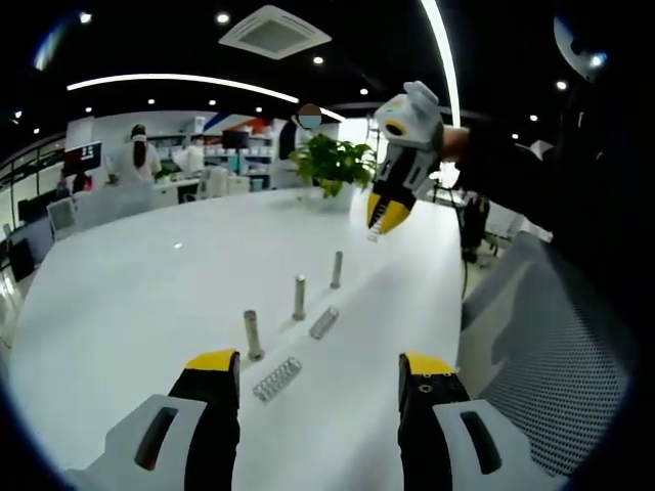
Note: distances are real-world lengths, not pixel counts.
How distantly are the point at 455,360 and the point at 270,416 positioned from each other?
0.21 m

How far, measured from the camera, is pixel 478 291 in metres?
0.31

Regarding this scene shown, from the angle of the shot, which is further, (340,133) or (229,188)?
(340,133)

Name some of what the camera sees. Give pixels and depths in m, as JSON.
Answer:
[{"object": "springs", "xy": [277, 377], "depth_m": 0.176}, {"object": "potted plant", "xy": [330, 167], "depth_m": 0.809}]

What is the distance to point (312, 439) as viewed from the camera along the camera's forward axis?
0.404 ft

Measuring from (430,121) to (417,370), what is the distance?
25.6cm

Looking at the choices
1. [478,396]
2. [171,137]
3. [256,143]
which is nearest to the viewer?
[478,396]

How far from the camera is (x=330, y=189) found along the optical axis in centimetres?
84.6

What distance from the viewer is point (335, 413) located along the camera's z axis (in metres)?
0.15

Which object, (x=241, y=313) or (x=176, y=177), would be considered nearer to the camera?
(x=241, y=313)

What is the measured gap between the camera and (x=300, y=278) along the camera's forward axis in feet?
0.81

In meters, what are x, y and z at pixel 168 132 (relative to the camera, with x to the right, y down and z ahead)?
(-3.299, -2.513, 3.110)

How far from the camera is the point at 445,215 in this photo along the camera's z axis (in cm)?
120.3

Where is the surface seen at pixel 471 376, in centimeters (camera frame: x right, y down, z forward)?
(17.7, 15.2, 18.8)

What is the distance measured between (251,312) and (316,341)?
9.1 centimetres

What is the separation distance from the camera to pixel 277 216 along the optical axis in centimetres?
76.0

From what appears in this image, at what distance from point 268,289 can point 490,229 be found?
482.1 centimetres

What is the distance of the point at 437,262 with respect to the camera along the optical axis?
0.48 metres
